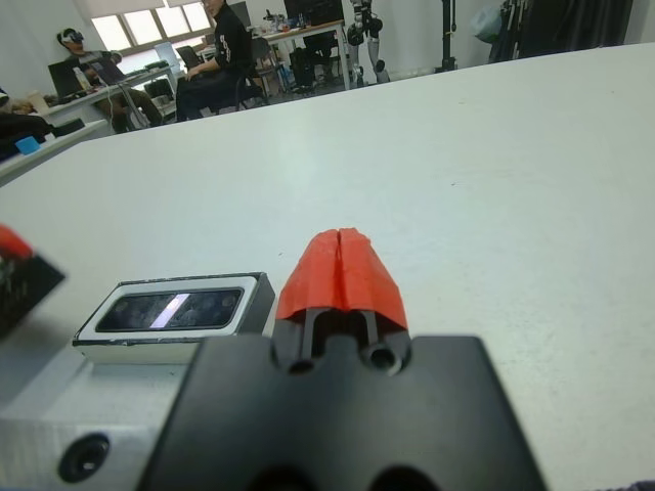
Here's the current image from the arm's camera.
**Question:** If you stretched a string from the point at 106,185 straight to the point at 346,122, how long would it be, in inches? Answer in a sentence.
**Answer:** My estimate is 14.5 in.

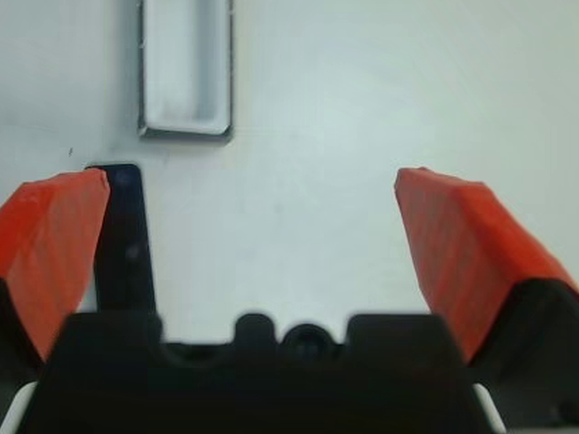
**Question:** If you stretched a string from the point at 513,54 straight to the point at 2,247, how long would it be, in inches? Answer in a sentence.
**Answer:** My estimate is 13.2 in.

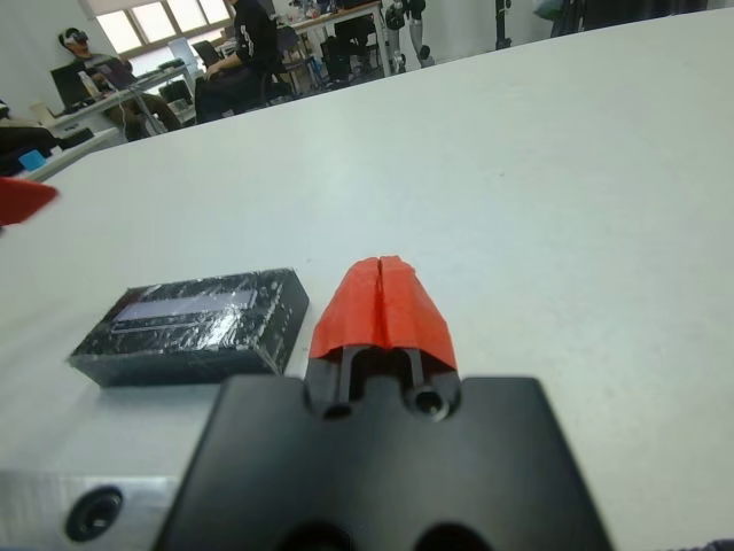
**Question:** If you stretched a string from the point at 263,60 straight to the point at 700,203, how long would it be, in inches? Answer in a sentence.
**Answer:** My estimate is 108.5 in.

